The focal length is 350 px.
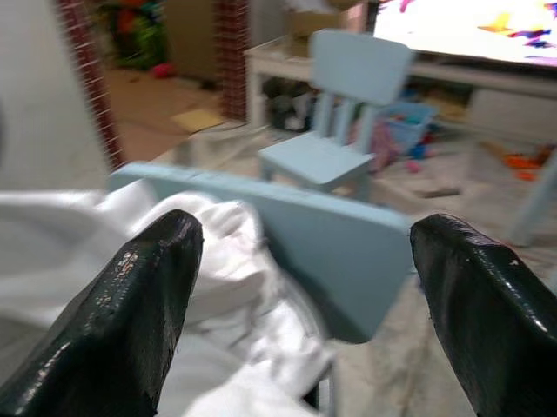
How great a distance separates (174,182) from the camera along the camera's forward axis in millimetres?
398

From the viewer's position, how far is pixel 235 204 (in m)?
0.38

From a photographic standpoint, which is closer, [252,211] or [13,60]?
[252,211]

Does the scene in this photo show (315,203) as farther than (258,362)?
Yes

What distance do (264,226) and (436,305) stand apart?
30.6 centimetres

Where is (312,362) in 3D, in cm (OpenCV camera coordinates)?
(2.6, 12.1, 27.2)

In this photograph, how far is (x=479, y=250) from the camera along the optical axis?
0.244 ft

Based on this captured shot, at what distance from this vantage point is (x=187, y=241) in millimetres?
91

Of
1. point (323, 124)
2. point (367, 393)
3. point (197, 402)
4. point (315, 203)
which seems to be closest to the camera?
point (197, 402)

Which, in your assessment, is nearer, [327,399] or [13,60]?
[327,399]

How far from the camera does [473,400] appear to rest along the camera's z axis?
7.6 centimetres

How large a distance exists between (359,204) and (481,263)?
311 millimetres

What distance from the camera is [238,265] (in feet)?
0.99

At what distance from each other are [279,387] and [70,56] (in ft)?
3.74

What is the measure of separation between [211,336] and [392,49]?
1.03 meters

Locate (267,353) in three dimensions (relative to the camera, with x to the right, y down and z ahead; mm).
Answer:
(-9, 112, 266)

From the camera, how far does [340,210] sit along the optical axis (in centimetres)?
36.3

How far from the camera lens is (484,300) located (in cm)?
6.9

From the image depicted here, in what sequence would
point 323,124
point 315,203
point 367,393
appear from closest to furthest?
point 315,203
point 367,393
point 323,124

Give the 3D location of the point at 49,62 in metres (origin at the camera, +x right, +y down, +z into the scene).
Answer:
(-0.643, -0.404, 0.975)

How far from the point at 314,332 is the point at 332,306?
116mm

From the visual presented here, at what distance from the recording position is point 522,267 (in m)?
0.07

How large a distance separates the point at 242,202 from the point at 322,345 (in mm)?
170
